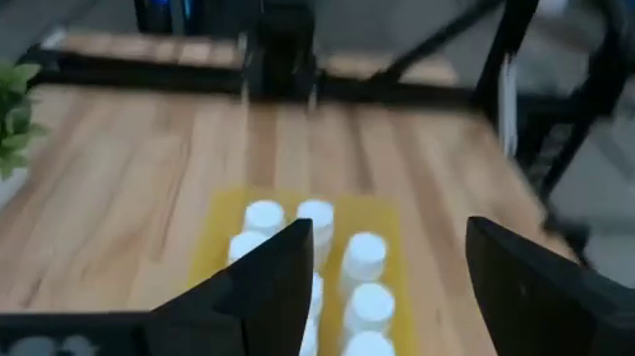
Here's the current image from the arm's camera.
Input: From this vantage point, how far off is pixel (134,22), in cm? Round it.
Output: 279 cm
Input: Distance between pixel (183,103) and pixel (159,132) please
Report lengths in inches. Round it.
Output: 3 in
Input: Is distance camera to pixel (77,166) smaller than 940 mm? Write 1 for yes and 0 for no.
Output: 1
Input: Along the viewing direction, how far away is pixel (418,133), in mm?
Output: 659 mm
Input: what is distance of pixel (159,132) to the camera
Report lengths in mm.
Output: 592 mm
